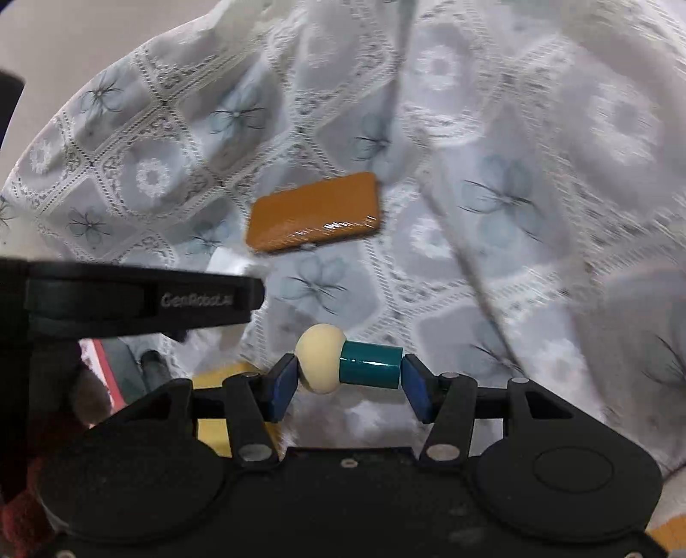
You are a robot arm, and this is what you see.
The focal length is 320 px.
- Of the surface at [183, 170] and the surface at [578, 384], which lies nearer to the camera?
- The surface at [578, 384]
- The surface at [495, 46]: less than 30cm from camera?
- Yep
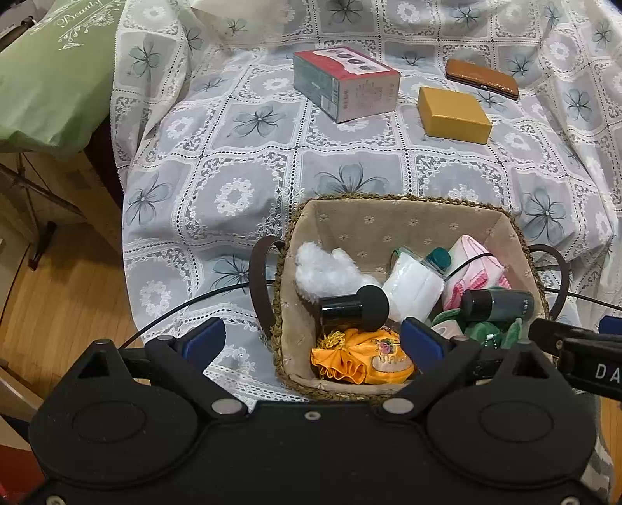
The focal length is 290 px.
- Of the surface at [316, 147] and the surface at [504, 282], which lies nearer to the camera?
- The surface at [504, 282]
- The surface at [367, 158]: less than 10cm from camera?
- Nope
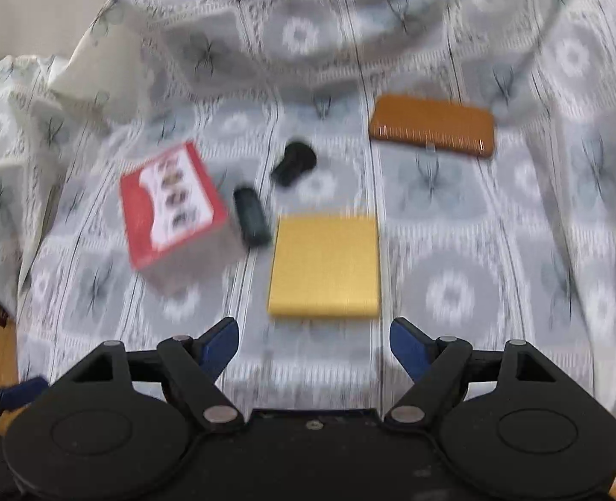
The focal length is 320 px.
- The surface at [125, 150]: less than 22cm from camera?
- Nope
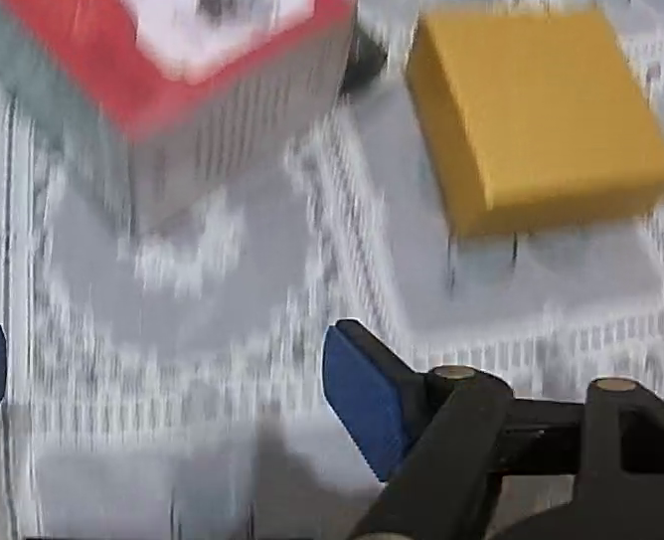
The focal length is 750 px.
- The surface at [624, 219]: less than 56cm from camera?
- Yep
